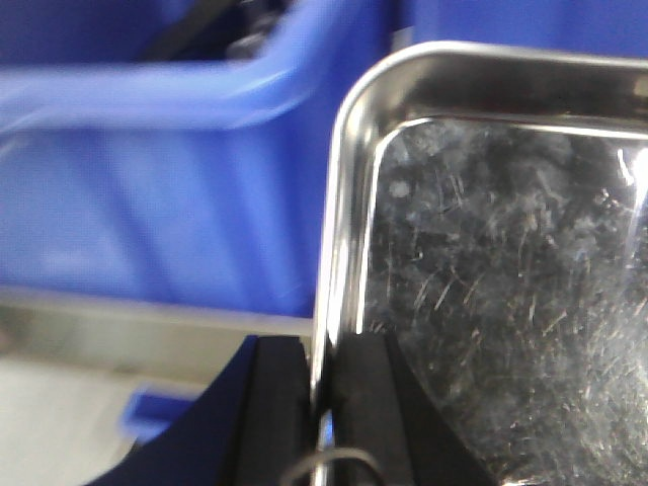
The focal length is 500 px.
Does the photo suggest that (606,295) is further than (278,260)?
No

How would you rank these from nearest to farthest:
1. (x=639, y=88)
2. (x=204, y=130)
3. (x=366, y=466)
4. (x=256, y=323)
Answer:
(x=366, y=466)
(x=639, y=88)
(x=204, y=130)
(x=256, y=323)

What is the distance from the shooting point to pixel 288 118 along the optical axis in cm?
20.4

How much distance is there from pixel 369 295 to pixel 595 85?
0.294 feet

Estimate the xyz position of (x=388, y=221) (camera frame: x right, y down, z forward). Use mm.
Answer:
(24, 0, 160)

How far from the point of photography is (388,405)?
8.3 centimetres

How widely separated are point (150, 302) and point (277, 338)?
0.759 ft

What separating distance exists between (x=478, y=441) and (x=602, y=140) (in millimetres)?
98

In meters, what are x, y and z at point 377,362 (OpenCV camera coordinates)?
(0.012, 0.027, 0.095)

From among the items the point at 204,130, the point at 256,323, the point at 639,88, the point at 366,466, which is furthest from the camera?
the point at 256,323

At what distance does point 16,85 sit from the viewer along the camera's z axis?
0.20 m

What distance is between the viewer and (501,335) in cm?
14.9

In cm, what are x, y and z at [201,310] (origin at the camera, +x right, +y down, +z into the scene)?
(-6.9, 5.6, 31.4)

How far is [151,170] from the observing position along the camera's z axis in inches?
9.20

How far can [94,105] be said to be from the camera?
19.5 centimetres

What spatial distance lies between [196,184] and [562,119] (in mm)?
155

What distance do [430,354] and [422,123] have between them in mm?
73

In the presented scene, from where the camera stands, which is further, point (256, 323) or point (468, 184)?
point (256, 323)

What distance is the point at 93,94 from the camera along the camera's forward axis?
195 mm

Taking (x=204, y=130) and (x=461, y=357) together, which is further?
(x=204, y=130)

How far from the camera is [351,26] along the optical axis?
23.6cm

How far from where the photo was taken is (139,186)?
244 millimetres

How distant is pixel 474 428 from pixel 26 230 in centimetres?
26.3
